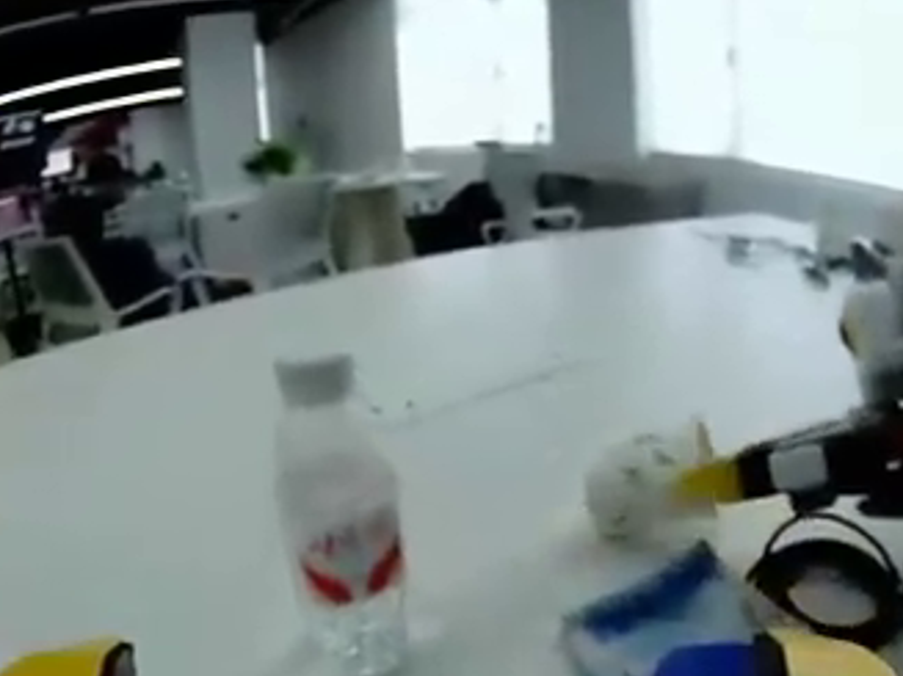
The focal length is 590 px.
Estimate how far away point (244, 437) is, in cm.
54.5
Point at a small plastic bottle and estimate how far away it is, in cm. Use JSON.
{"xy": [332, 475], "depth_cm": 23.6}
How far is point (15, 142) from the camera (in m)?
2.32
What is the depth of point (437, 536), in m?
0.40
